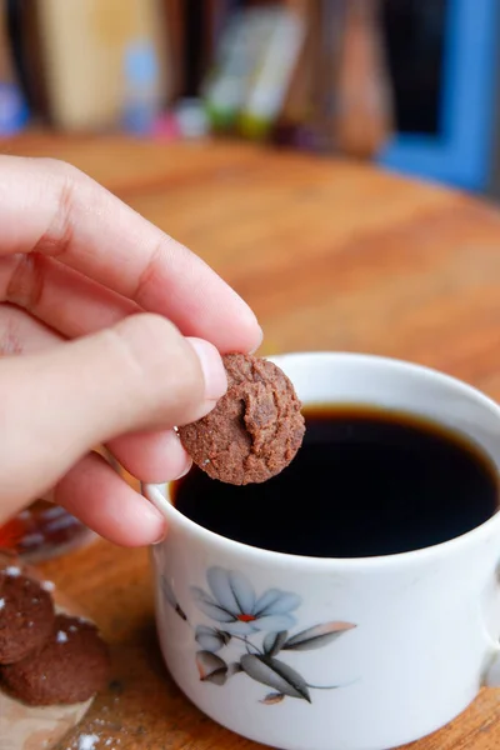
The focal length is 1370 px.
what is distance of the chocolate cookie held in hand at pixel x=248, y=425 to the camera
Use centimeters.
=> 29.2 centimeters.
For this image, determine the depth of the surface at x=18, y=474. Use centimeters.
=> 24.6 centimeters.
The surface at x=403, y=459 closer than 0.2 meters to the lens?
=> No.
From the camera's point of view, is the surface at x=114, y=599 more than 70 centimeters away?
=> No.
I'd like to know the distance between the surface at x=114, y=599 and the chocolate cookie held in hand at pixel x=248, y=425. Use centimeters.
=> 6.8 centimeters.
